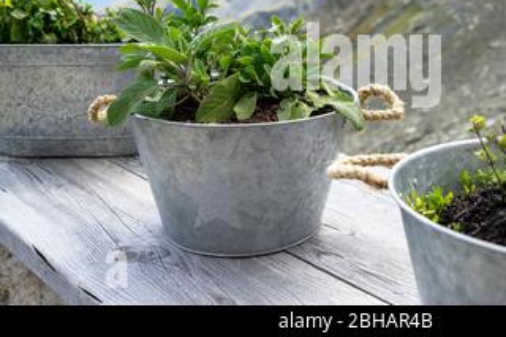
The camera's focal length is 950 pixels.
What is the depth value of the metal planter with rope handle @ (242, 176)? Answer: Approximately 971 mm.
